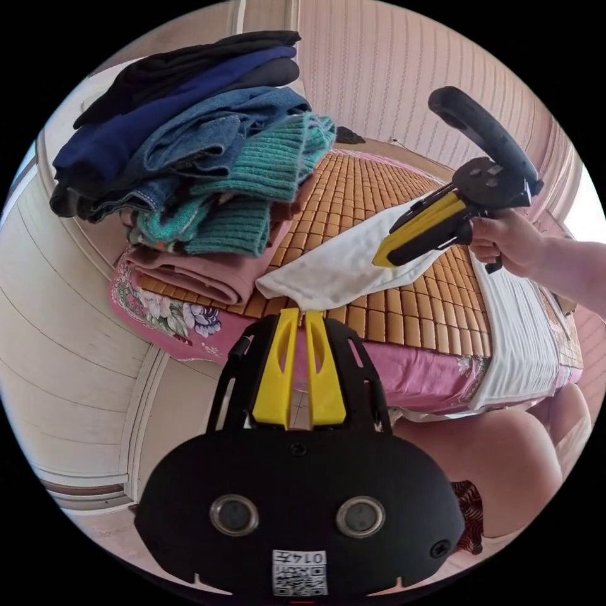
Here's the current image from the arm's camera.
distance the spot at (336, 217) to the spot at (275, 161) (cm) ... 23.2
the spot at (187, 266) depth (from camera) (cm) ... 19.7
the spot at (321, 271) to the spot at (376, 334) dist (cm) ... 12.3
nearer the camera, the spot at (321, 271) or the spot at (376, 334) ... spot at (376, 334)
the spot at (403, 454) distance to camera (cm) ... 4.2
sensor-to-spot at (326, 387) distance (cm) ... 7.1
